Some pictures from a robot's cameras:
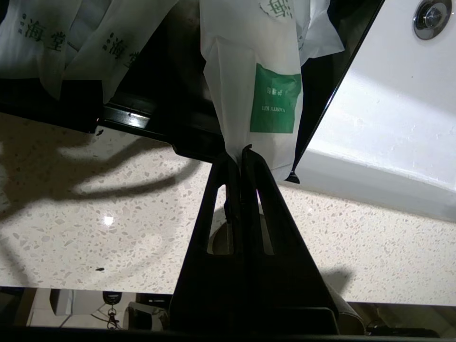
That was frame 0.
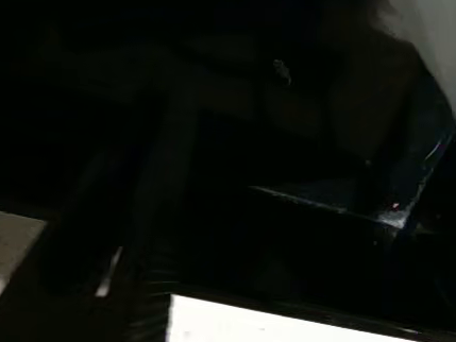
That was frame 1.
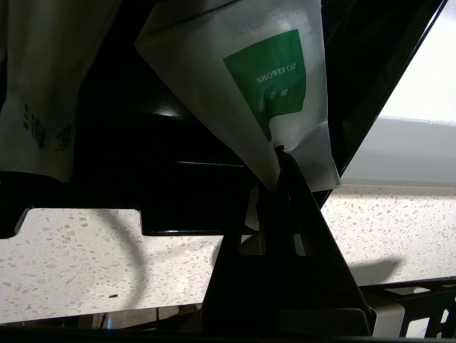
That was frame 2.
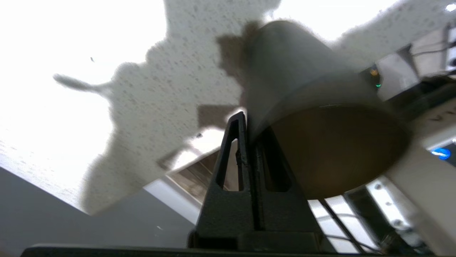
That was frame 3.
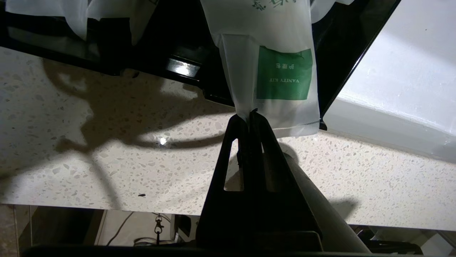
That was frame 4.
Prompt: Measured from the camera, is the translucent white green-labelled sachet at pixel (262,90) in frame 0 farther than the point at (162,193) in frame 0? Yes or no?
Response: No

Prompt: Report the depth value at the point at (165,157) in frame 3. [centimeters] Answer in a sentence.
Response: Along the camera's viewing axis, the point at (165,157) in frame 3 is 26.4cm out.

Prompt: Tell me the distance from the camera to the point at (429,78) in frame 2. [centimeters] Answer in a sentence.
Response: The camera is separated from the point at (429,78) in frame 2 by 33.2cm.

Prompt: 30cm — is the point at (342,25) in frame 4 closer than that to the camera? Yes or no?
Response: Yes

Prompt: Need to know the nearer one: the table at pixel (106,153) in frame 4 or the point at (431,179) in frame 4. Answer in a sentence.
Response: Between the table at pixel (106,153) in frame 4 and the point at (431,179) in frame 4, the one that comes first in depth is the table at pixel (106,153) in frame 4.

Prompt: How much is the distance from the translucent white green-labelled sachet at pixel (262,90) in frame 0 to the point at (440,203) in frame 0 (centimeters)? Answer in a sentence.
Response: The 3D distance between the translucent white green-labelled sachet at pixel (262,90) in frame 0 and the point at (440,203) in frame 0 comes to 43.5cm.

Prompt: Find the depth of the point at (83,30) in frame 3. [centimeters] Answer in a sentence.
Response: From where the picture was taken, the point at (83,30) in frame 3 is about 18.1cm away.

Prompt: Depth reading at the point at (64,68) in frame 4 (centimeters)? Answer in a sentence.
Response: Along the camera's viewing axis, the point at (64,68) in frame 4 is 15.1cm out.

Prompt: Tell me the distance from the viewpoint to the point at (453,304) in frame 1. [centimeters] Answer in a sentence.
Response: The range from the camera to the point at (453,304) in frame 1 is 16.7cm.

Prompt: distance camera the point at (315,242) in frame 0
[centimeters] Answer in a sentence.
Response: The photo places the point at (315,242) in frame 0 at a depth of 31.6cm.

